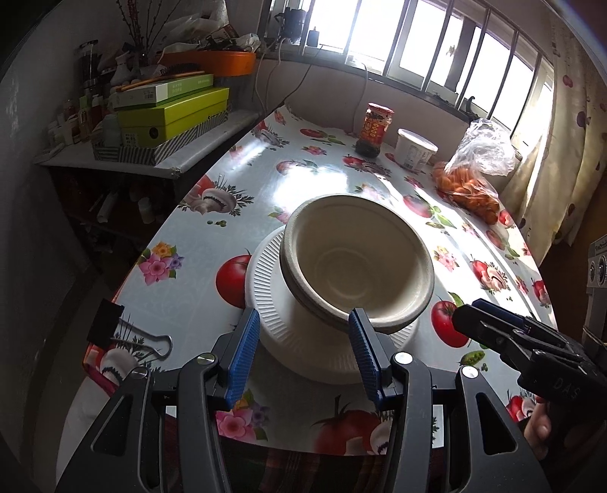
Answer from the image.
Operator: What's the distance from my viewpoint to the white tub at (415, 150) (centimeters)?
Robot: The depth is 50.3 centimeters.
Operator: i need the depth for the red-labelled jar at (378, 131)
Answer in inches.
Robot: Roughly 19.2 inches.
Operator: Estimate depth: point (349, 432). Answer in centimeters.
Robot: Maybe 14.7 centimeters.
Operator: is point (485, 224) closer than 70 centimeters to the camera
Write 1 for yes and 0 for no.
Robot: 1
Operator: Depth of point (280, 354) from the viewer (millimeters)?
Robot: The camera is 171 millimeters from point (280, 354).
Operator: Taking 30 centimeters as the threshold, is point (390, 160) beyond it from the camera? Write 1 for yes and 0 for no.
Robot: 1
